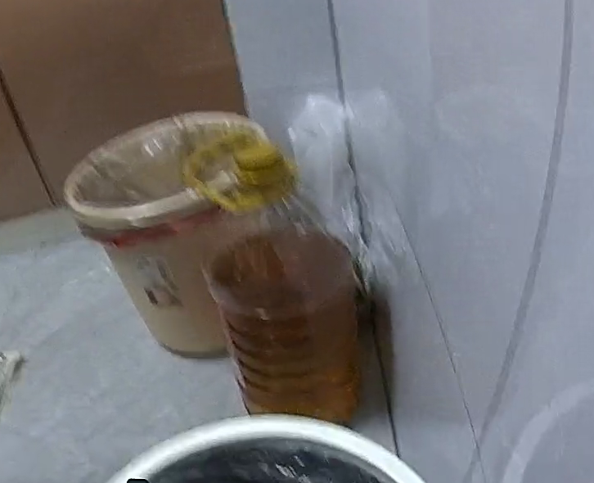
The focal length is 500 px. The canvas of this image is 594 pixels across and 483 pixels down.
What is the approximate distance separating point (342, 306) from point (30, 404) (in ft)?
1.753

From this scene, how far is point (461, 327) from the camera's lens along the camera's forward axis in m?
0.281

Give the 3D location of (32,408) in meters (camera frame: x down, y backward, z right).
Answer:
(0.247, -0.683, -0.416)

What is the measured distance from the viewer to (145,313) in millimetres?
690

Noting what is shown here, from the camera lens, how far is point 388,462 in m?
0.285

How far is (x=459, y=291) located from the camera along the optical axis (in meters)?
0.282

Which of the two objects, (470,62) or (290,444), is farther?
(290,444)

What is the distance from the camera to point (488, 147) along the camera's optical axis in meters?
0.210

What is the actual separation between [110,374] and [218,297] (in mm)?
336

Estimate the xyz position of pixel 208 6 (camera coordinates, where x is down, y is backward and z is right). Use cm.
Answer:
(-42.3, -81.6, -14.1)

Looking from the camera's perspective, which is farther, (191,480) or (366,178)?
(366,178)

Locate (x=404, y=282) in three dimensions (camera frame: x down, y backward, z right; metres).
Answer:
(0.034, -0.448, 0.097)

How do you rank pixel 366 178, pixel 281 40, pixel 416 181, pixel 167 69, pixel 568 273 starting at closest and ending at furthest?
pixel 568 273
pixel 416 181
pixel 366 178
pixel 281 40
pixel 167 69

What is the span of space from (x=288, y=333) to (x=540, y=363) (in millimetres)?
337

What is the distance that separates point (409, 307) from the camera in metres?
0.439

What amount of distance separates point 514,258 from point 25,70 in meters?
0.939

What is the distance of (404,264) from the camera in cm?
44.4

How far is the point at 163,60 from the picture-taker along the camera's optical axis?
867 mm

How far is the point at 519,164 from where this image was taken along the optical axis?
17.8 cm

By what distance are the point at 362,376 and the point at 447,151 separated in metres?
0.461

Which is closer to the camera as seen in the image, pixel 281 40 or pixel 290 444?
pixel 290 444

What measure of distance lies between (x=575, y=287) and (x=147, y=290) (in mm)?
572

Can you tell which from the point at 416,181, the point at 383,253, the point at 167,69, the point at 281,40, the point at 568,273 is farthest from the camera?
the point at 167,69
